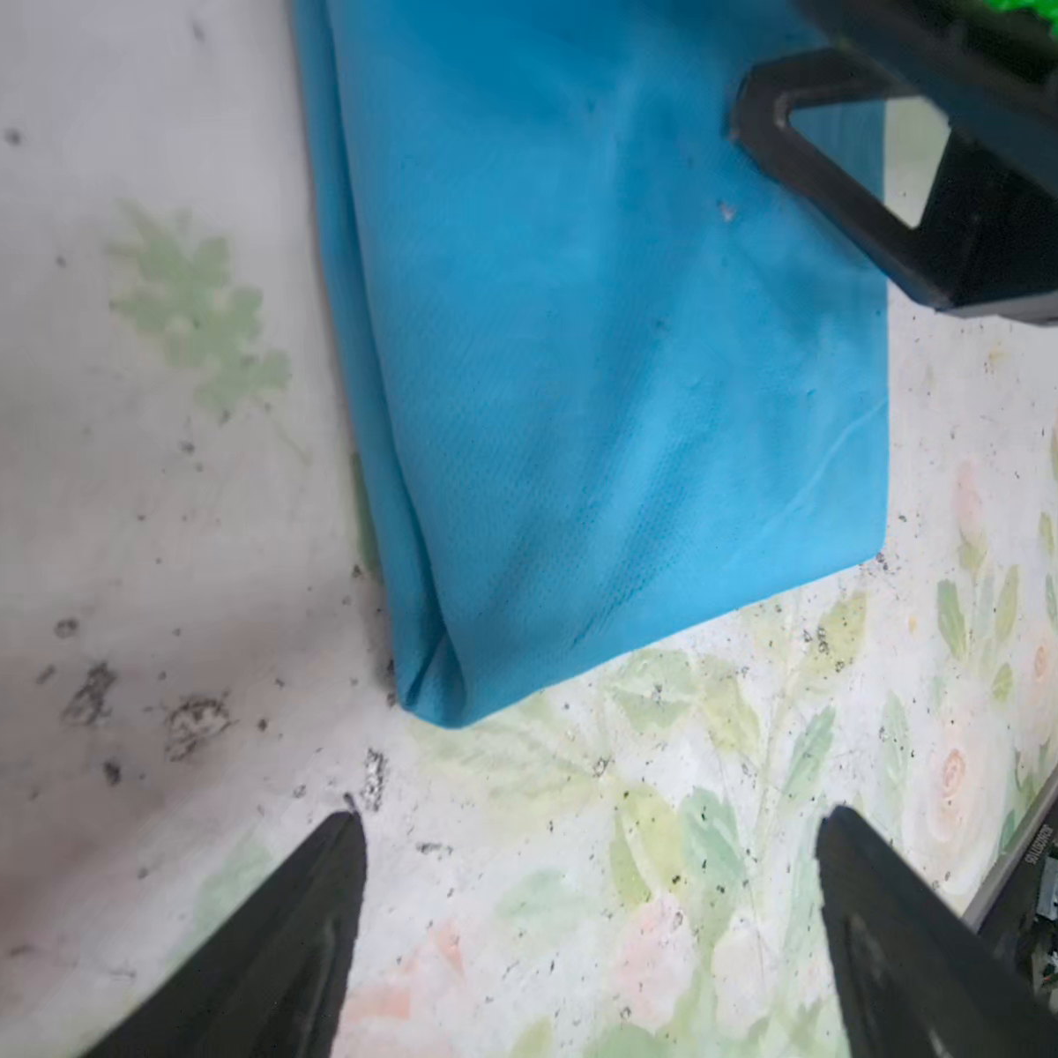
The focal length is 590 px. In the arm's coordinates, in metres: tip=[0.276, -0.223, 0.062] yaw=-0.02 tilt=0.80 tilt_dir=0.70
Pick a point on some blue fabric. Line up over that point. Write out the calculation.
Blue fabric: at (613, 324)
Going straight down, the gripper lands at: (444, 750)
Offset right in the image: about 0.033 m
Offset up in the image: about 0.094 m
Image right, in the arm's axes = (cos(yaw), sin(yaw)) = (cos(-0.02), sin(-0.02)) = (1.000, -0.020)
Image up, in the arm's axes = (-sin(yaw), cos(yaw)) = (0.020, 1.000)
Move = offset right * image right + offset up * image up = 0.033 * (1.000, -0.020) + 0.094 * (0.020, 1.000) = (0.035, 0.093) m
New position = tip + move = (0.276, -0.223) + (0.035, 0.093) = (0.311, -0.130) m
Length of the move = sqrt(0.035^2 + 0.093^2) = 0.099 m
Lined up already (within 0.02 m)? 0.099 >= 0.02, so no
